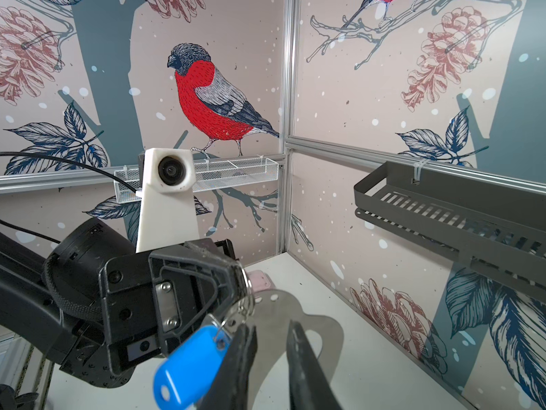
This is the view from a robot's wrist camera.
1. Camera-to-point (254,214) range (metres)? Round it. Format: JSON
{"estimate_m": 0.88}
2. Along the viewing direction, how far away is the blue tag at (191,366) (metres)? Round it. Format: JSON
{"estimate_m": 0.10}
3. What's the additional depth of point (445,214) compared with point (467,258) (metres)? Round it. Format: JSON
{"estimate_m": 0.09}
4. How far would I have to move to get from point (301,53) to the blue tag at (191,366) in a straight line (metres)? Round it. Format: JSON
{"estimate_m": 0.82}
